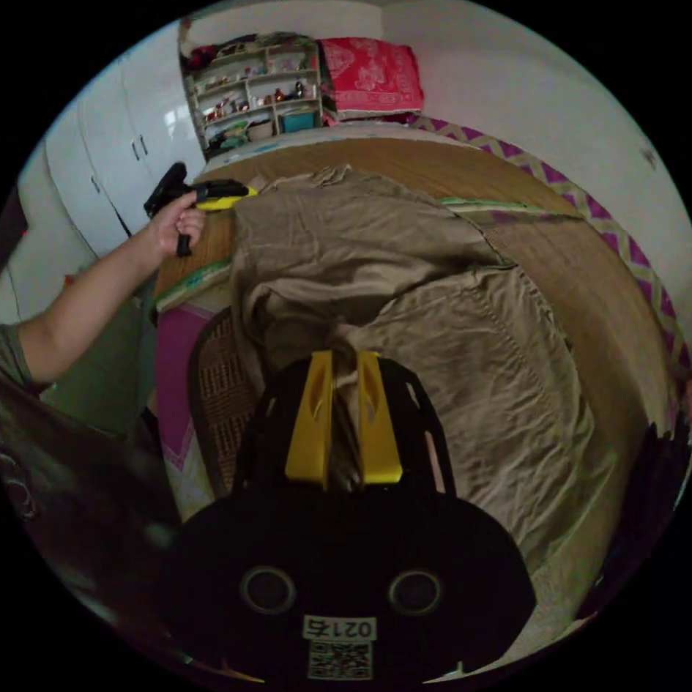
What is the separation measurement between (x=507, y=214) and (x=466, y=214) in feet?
0.56

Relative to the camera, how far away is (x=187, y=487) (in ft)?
0.48

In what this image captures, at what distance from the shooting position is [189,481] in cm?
14.9

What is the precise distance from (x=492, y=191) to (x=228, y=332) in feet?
2.50

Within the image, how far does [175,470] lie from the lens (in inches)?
6.00

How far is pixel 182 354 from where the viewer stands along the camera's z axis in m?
0.21

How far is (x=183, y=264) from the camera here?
284 millimetres

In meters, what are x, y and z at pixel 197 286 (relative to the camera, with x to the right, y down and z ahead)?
(-0.215, -0.087, 0.252)

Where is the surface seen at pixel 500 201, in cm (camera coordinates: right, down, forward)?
(42.5, -40.6, 39.9)

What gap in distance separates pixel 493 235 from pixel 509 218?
152 millimetres

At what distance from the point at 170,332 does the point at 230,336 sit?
11.2cm

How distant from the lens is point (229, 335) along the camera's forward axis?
214 mm

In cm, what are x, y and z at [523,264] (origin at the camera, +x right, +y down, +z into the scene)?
(30.8, -14.5, 27.0)

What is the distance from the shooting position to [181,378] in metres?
0.20

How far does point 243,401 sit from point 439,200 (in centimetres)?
48.2

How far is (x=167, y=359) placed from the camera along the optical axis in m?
0.21

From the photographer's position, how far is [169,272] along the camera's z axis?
0.28 m

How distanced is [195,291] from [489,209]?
61.5cm
